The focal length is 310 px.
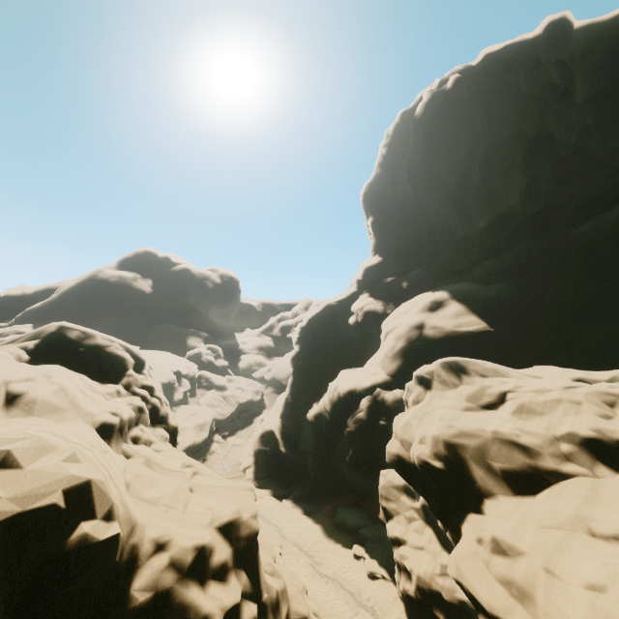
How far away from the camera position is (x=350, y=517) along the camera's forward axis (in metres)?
23.1

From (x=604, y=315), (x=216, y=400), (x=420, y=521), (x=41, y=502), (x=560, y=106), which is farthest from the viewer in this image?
(x=216, y=400)

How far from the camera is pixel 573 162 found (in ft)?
87.4

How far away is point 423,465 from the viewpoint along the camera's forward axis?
10211 millimetres

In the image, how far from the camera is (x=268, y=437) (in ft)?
115

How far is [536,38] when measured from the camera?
29812mm

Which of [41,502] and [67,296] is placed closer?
[41,502]

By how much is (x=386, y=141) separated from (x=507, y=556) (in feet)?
131

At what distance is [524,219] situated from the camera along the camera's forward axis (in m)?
29.8

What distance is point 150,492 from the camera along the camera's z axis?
7.54 m

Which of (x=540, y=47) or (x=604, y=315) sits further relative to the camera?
(x=540, y=47)

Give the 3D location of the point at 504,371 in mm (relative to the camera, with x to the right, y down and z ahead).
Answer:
(7748, 2480, 12305)

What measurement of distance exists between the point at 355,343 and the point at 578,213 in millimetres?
22992

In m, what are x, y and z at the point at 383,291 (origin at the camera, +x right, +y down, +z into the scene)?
(7.93, -1.92, 33.16)

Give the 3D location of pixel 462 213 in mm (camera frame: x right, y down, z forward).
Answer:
(16392, -10290, 33094)

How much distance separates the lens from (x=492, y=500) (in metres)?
8.49

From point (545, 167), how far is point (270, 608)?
36003 mm

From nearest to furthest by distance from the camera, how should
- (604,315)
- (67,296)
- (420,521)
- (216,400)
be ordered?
(420,521), (604,315), (216,400), (67,296)

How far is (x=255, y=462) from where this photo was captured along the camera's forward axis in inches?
1431

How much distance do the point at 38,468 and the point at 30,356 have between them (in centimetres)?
670

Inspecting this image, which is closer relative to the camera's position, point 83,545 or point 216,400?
point 83,545

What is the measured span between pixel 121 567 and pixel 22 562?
2022 mm

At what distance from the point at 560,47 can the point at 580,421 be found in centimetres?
3858
